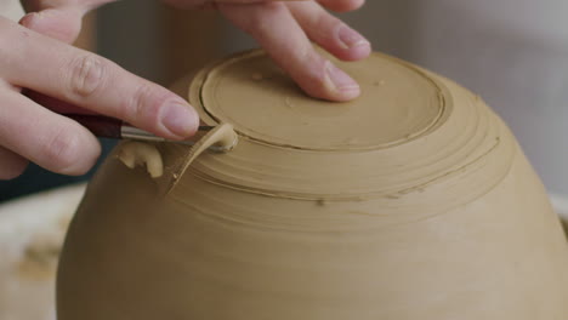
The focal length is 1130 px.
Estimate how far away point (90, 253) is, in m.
0.38
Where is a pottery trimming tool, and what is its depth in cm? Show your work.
Position in the image: (135, 132)
Edges: (64, 114), (233, 147)
Apparent size = sqrt((233 - 64)^2 + (147 - 114)^2) = 172 px
Physical size ≈ 5.6 cm
Distance = focal length * physical size / apparent size = 1130 * 5.6 / 172 = 36.8 cm
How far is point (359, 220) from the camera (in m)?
0.35
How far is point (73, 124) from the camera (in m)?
0.36
